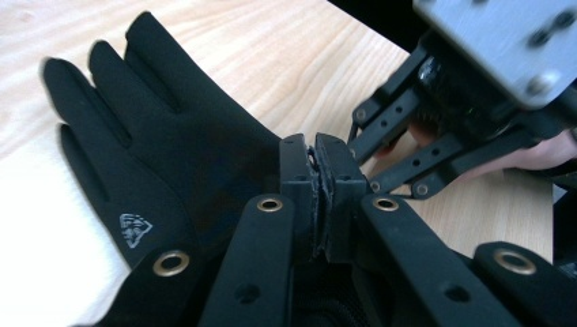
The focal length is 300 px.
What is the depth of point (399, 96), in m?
0.158
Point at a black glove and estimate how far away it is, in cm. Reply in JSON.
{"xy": [170, 153], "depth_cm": 18.0}
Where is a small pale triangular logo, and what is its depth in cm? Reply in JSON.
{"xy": [135, 226], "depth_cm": 14.7}
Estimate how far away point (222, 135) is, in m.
0.192
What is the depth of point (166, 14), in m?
0.245
